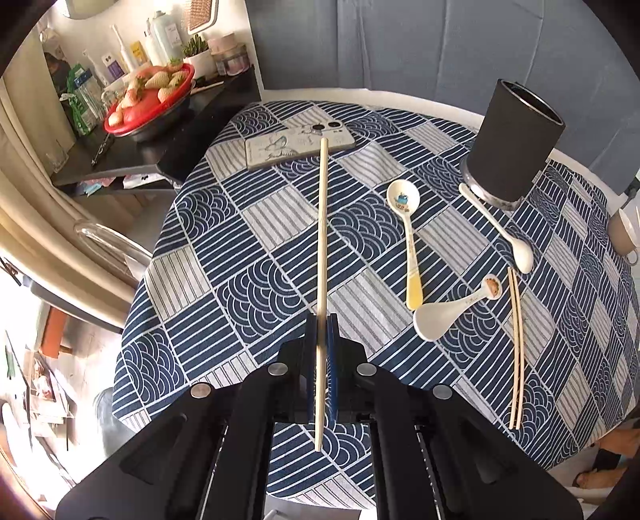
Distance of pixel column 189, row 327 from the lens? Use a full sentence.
Pixel column 189, row 327 appears at a camera distance of 23.0cm.
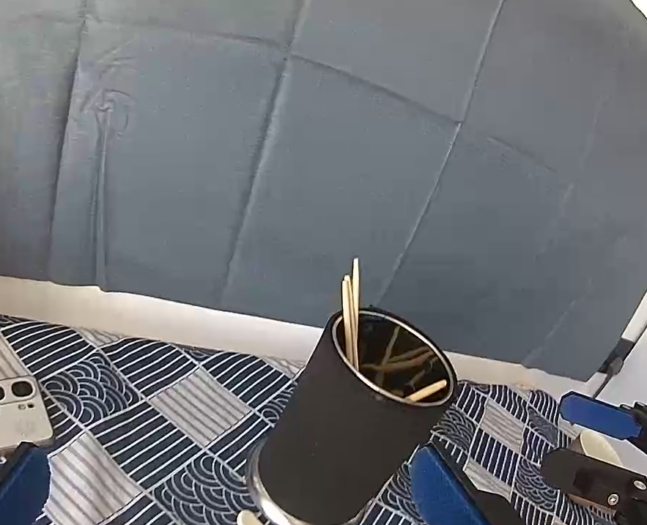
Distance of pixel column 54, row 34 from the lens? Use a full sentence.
Pixel column 54, row 34 appears at a camera distance of 33.5cm.
